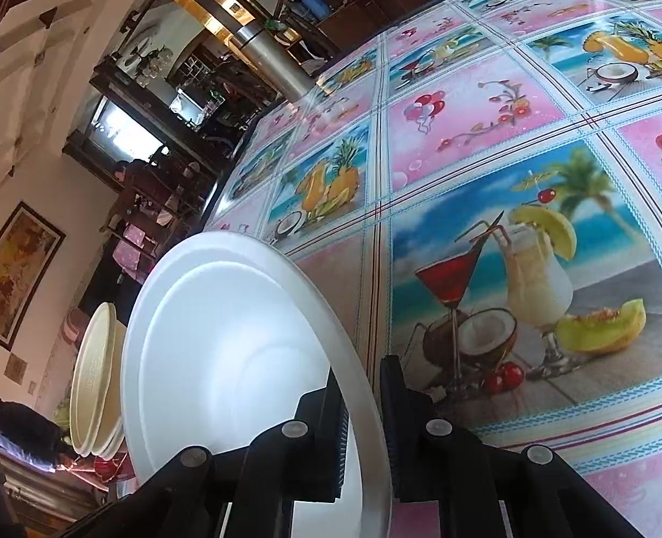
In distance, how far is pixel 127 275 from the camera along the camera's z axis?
3727 mm

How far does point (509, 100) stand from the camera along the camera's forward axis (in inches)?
7.03

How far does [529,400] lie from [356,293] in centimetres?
10.8

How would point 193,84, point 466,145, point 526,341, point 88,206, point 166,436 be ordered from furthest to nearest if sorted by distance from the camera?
point 193,84 → point 88,206 → point 466,145 → point 166,436 → point 526,341

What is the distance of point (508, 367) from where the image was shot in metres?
0.10

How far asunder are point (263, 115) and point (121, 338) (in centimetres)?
62.7

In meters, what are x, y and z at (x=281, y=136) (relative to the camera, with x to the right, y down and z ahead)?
(-0.079, -0.204, 0.482)

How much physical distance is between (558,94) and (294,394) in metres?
0.23

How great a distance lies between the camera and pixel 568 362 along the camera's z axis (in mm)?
88

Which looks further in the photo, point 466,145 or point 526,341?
point 466,145

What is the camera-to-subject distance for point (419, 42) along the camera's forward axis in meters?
0.36

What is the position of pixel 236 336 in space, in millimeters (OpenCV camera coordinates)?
(-47, 33, 157)

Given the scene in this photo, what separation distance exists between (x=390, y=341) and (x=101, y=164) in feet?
18.62

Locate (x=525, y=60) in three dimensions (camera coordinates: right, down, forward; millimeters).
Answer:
(149, -169, 192)

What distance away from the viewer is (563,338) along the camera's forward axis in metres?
0.09

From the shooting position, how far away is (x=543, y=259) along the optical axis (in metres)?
0.12

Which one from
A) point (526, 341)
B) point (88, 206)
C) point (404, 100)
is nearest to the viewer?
point (526, 341)

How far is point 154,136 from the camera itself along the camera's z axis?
145.80 inches

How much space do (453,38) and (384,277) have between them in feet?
1.06

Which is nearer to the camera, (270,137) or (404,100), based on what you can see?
(404,100)

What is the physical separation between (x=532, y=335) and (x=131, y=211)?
2532mm

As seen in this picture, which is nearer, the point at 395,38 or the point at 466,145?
the point at 466,145

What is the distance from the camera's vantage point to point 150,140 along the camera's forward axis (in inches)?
156.14
